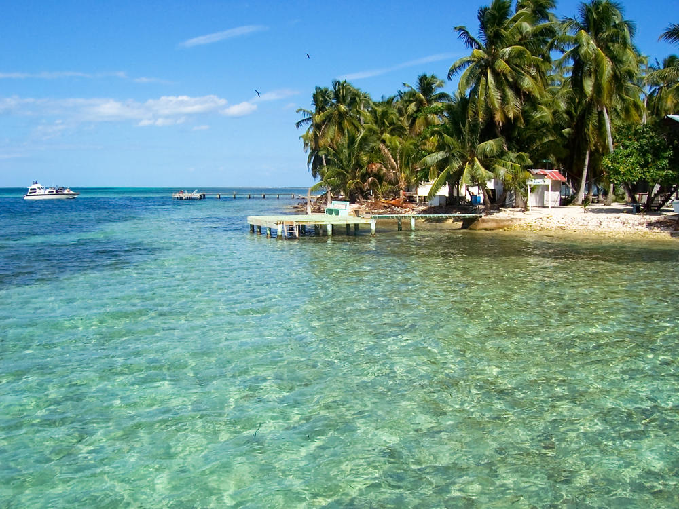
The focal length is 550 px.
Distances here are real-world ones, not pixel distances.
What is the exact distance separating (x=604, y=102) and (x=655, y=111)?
1262 cm

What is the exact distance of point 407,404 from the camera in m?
7.30

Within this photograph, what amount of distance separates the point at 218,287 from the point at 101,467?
9693 millimetres

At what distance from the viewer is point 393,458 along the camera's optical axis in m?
5.93

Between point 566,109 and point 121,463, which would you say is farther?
point 566,109

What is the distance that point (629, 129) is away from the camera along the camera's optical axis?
29875 millimetres

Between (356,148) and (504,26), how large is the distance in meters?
14.3

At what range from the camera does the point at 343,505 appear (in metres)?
5.15

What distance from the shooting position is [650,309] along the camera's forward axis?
1215cm

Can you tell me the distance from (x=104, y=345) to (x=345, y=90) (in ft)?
137

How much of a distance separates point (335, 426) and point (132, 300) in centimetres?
880

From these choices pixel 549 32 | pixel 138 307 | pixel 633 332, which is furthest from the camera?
pixel 549 32

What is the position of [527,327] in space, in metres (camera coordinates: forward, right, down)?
(10.88, 3.74, 1.45)

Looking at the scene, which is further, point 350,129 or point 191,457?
point 350,129

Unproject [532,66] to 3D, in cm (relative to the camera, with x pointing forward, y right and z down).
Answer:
(3145, 1108, -1081)

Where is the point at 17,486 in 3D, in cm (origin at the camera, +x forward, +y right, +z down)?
(547, -322, 231)

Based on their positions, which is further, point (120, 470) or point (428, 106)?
point (428, 106)

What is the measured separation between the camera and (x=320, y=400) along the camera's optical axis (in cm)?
745

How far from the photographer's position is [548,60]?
113ft

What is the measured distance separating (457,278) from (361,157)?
26.9m

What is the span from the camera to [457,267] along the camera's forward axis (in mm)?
18406

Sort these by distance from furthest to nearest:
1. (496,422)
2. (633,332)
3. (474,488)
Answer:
(633,332) → (496,422) → (474,488)

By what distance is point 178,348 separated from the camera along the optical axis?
9.72 meters
